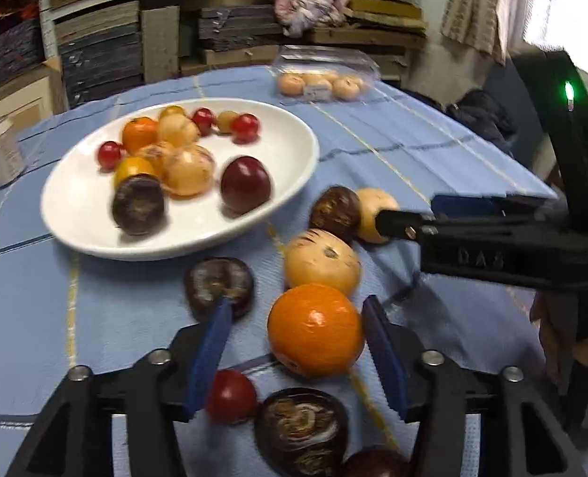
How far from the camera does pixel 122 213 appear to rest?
16.7 cm

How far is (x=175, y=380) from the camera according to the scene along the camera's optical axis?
69mm

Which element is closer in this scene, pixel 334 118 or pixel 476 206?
pixel 476 206

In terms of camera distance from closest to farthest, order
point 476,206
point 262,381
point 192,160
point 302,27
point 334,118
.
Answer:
point 262,381 → point 476,206 → point 192,160 → point 334,118 → point 302,27

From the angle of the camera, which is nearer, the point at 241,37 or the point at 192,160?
the point at 192,160

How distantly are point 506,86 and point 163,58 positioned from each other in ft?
5.144

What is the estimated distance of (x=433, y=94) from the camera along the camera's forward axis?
4.718 feet

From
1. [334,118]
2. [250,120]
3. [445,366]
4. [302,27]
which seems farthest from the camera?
[302,27]

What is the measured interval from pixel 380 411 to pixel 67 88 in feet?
4.860

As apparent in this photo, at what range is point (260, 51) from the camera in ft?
3.704

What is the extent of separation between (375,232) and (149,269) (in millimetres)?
158

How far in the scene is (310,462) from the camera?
3.63 inches

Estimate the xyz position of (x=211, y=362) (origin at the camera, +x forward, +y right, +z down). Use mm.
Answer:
(88, -28, 42)

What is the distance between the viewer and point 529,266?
8.2 cm

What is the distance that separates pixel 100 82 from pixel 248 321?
1.351 metres

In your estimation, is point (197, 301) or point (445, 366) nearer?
point (445, 366)

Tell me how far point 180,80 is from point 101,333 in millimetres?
529

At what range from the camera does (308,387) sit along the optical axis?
0.448ft

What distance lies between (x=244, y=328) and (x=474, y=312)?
0.152m

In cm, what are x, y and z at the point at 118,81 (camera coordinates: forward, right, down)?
(97.3, -78.3, -69.2)

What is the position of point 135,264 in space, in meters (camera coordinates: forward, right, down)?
(0.182, -0.112, 0.019)

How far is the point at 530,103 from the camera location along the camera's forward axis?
33.16 inches

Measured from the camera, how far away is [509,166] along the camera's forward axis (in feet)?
1.035
